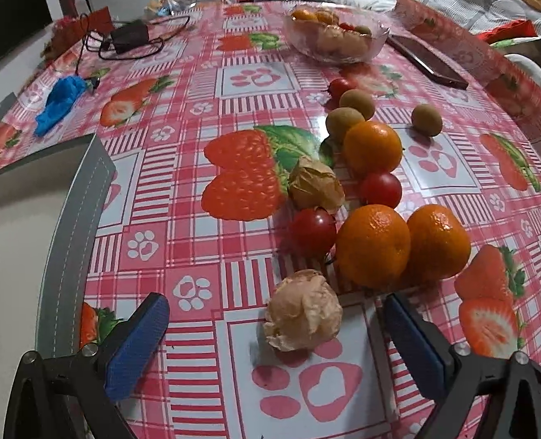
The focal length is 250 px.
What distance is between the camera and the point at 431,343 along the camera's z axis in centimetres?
6.5

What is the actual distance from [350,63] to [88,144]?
0.863 feet

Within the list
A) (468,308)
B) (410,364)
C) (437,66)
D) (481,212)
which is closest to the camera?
(410,364)

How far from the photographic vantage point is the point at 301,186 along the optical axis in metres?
0.120

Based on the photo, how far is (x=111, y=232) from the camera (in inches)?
5.12

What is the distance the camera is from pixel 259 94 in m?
0.196

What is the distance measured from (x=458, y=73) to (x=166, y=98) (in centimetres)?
38.3

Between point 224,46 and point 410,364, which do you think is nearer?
point 410,364

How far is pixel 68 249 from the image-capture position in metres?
0.098

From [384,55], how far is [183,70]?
256mm

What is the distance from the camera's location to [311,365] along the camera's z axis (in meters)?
0.095

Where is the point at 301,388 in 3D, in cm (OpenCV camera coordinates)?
(1.3, 7.1, 8.9)

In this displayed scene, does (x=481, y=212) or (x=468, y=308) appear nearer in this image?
(x=468, y=308)

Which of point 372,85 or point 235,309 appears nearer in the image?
point 235,309

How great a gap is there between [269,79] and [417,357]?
0.235m

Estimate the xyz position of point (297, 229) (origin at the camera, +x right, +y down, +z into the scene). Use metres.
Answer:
(0.012, 0.005, 0.112)

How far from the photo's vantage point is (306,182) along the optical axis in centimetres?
11.8

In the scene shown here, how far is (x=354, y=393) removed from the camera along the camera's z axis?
0.086 meters

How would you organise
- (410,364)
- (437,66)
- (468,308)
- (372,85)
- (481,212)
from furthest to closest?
(437,66), (372,85), (481,212), (468,308), (410,364)

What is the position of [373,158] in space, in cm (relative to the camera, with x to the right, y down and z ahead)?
(5.7, -3.5, 13.0)

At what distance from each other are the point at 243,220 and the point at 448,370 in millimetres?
114

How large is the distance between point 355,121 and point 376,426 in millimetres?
170

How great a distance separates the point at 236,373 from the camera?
0.093 meters
